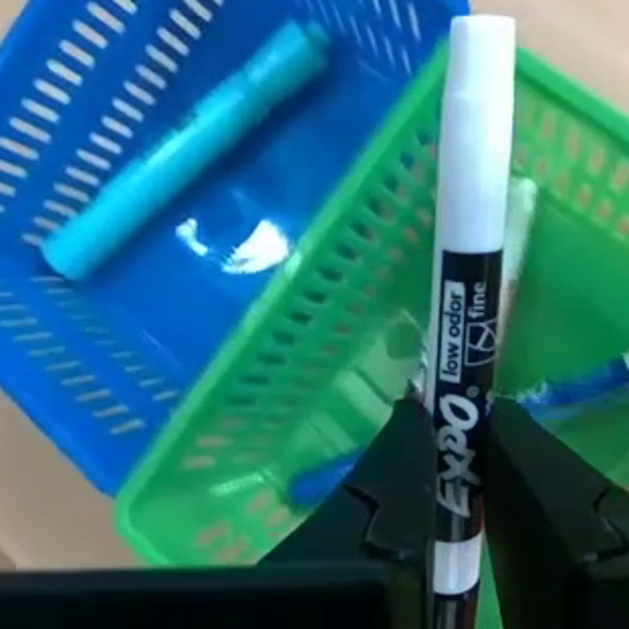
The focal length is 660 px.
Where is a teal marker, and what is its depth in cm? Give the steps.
Location: (178, 144)
Endpoints: (54, 271), (322, 28)
Size in pixels = sqrt((322 - 54)**2 + (271 - 28)**2) = 362 px
Physical size ~ 12.1 cm
Distance = focal length * physical size / size in pixels = 660 * 12.1 / 362 = 22.1 cm
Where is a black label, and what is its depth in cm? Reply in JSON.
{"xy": [466, 263], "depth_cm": 8.6}
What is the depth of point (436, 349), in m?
0.091
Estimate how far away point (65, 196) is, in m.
0.224
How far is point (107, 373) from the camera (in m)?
0.204
